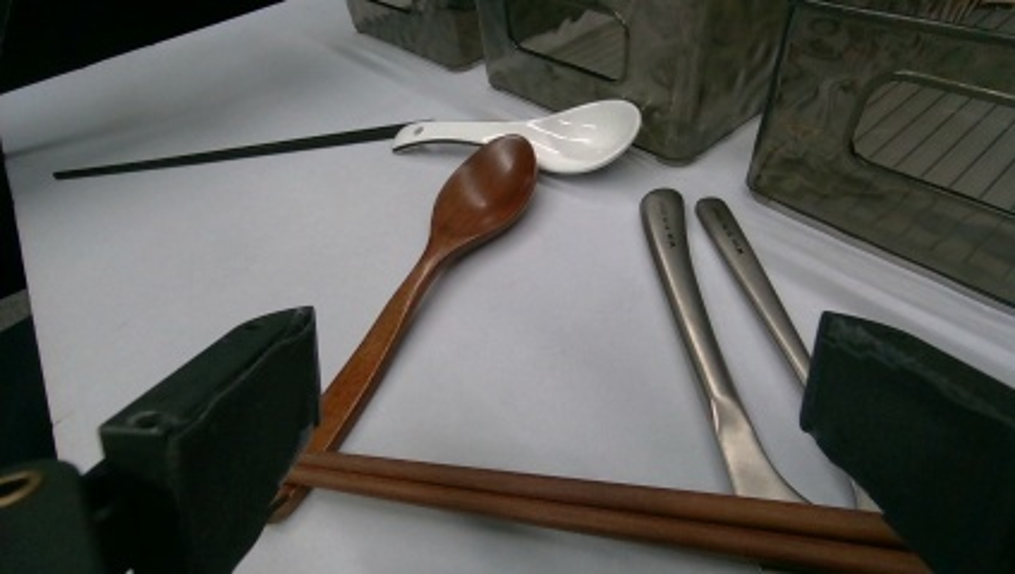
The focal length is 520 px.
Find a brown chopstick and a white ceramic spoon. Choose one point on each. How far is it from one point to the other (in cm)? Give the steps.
Brown chopstick: at (822, 539), depth ≈ 11.7 cm
White ceramic spoon: at (580, 137), depth ≈ 24.1 cm
Difference across the image ≈ 13.3 cm
Depth difference = 24.1 − 11.7 = 12.4 cm
Total distance = √(difference across the image² + depth difference²) = √(13.3² + 12.4²) = 18.2 cm
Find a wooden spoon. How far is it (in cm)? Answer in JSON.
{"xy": [484, 197], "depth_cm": 21.8}
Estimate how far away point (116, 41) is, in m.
0.49
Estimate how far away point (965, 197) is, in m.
0.15
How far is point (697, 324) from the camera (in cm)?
17.2
